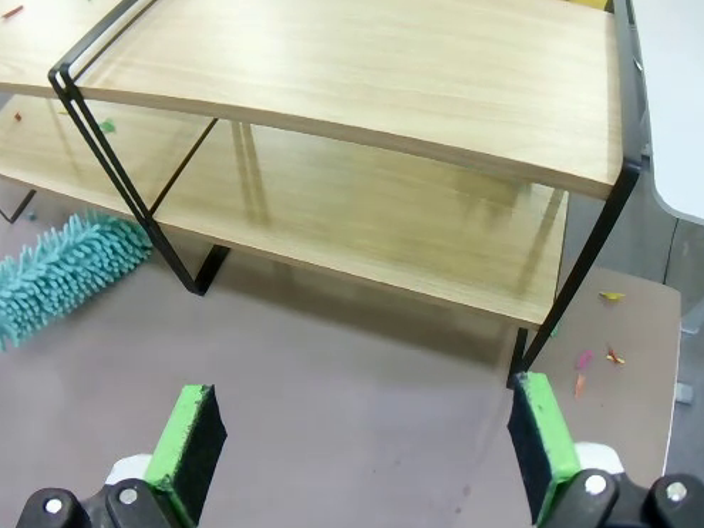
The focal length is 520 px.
From where this photo was taken, how far away is the spot at (239, 367)? Reply in plain English.
I'd estimate 23.2 inches.
Quick one: the spot at (305, 285) or the spot at (693, 291), which is farther out from the camera? Reply in plain English.
The spot at (693, 291), by depth.
What is the distance between the camera and the spot at (461, 303)? Reply in plain English.
Approximately 17.1 inches.
Checking: how far is the spot at (522, 147) from my camera right now? Reply in plain English.
11.3 inches, roughly.
